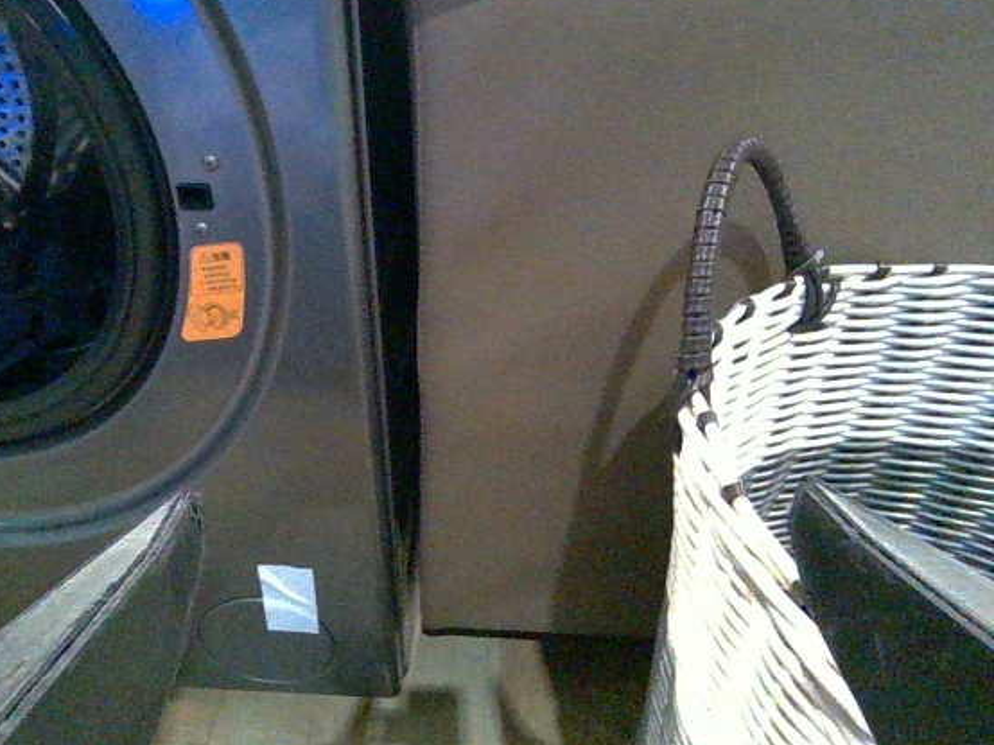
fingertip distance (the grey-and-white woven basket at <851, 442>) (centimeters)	37.3
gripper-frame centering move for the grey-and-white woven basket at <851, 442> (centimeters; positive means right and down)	(22.9, 17.5)
